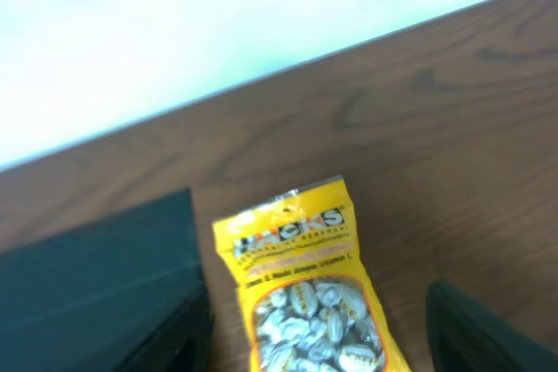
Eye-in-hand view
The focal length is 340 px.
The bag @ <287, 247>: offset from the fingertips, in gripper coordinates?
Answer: Left by 0.020 m, down by 0.075 m, forward by 0.136 m.
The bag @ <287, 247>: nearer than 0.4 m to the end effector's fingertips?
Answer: Yes.
